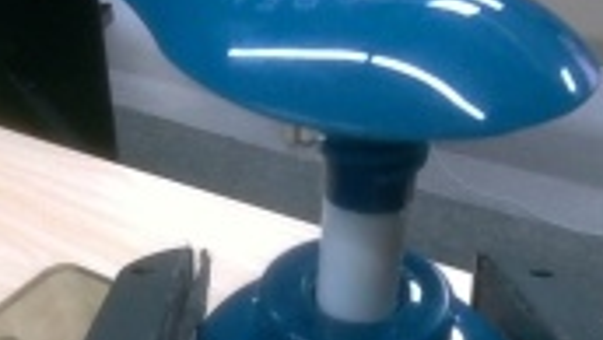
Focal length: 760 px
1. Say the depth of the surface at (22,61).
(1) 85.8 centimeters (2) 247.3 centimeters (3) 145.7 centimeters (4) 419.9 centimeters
(3) 145.7 centimeters
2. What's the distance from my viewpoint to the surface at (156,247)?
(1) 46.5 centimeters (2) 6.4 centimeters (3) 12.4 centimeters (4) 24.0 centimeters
(1) 46.5 centimeters
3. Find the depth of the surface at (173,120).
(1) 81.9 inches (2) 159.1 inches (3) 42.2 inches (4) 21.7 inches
(1) 81.9 inches
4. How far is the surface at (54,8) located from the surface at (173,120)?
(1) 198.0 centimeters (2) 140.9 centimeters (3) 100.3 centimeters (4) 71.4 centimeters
(4) 71.4 centimeters
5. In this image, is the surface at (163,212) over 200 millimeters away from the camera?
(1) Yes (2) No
(1) Yes
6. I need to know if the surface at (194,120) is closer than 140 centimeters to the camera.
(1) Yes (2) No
(2) No
